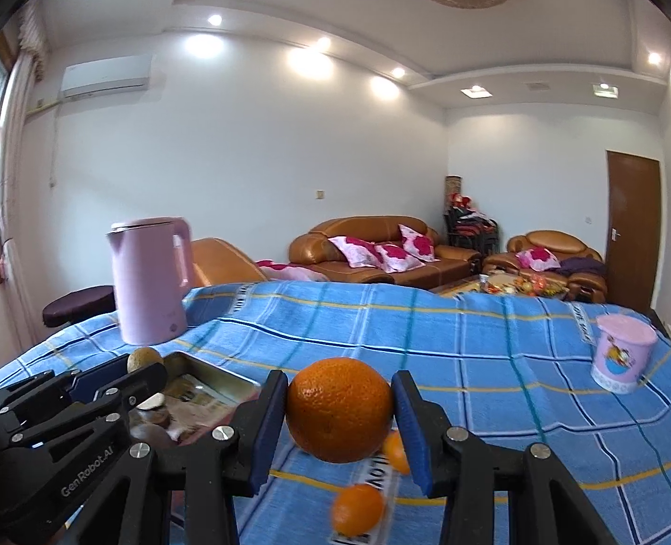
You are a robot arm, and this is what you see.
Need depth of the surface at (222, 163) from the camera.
roughly 224 cm
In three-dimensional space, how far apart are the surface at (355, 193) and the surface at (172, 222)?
roughly 288 cm
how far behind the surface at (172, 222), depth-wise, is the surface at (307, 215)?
roughly 239 cm
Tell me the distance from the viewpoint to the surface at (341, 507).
roughly 14 cm
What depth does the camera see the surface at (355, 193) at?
roughly 319 cm
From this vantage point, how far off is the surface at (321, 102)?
roughly 274 cm
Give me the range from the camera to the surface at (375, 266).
roughly 243 cm
